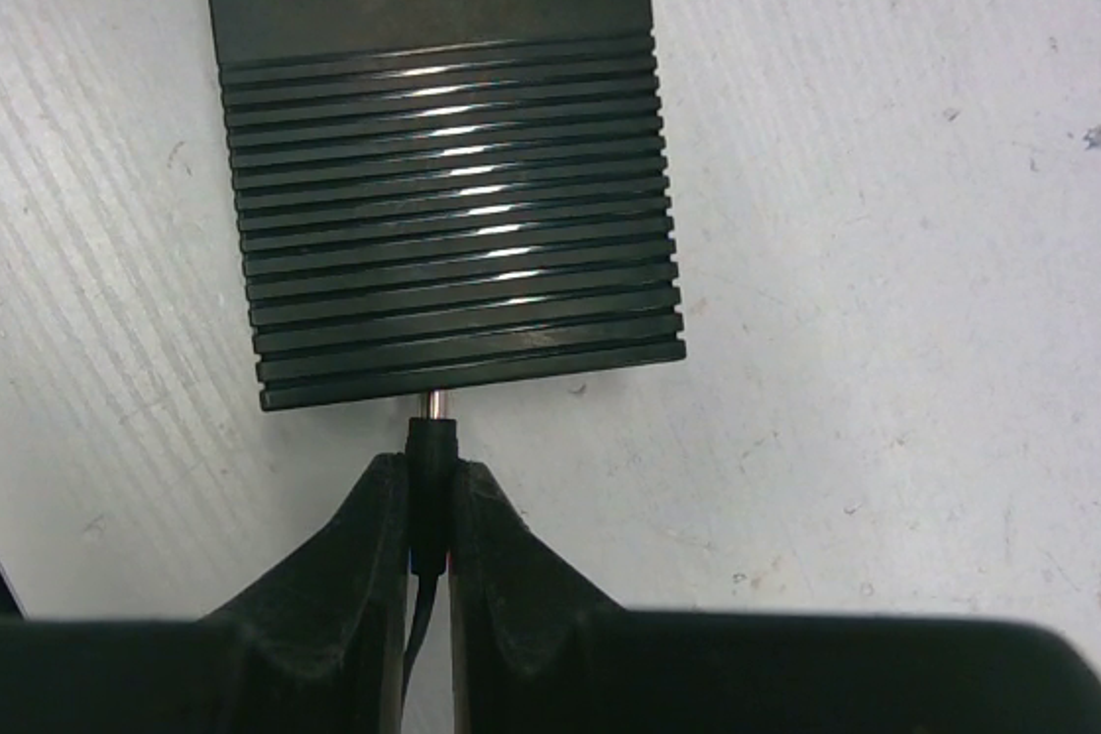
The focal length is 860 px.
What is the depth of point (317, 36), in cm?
12.9
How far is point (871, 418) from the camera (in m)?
0.165
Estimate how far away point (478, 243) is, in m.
0.130
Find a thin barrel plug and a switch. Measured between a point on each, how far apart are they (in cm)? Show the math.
Thin barrel plug: at (425, 459), depth ≈ 13.8 cm
Switch: at (455, 199), depth ≈ 13.0 cm
Difference in the image plane ≈ 4.1 cm
Depth difference = 13.8 − 13.0 = 0.8 cm
Distance = √(difference in the image plane² + depth difference²) = √(4.1² + 0.8²) = 4.2 cm
